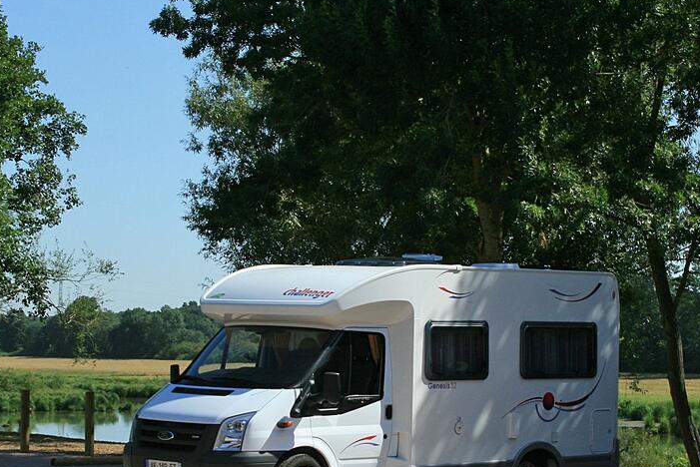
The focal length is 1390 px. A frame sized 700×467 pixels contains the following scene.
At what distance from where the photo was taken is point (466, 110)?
22674mm

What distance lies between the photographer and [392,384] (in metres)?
15.2

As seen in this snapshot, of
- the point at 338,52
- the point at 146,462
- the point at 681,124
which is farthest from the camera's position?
the point at 681,124

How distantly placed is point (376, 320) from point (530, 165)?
708 centimetres

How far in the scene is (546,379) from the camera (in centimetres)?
1653

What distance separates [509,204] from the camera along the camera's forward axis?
21.5m

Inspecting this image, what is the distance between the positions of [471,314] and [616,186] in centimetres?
815

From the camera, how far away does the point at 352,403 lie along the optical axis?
14773 millimetres

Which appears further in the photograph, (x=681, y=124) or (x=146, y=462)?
(x=681, y=124)

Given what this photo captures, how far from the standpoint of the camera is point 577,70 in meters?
22.0

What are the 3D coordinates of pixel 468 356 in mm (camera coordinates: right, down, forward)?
(1356, 1407, 15810)

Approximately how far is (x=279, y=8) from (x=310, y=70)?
1.44 metres

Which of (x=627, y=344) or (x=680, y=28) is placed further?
(x=627, y=344)

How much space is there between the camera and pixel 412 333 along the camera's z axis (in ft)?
49.7

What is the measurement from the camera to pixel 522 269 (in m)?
16.5

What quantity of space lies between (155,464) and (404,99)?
980cm

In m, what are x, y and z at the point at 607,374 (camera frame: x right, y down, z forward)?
(3.22, 1.76, 17.23)

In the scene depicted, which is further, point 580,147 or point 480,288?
point 580,147

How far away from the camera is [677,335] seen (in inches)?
1213

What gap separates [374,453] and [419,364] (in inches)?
43.1

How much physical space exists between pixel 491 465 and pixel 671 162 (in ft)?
32.6

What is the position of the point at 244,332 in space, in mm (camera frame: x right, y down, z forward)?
(-1147, 1078, 15118)

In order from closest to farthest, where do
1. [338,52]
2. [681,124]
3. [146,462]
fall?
[146,462] → [338,52] → [681,124]
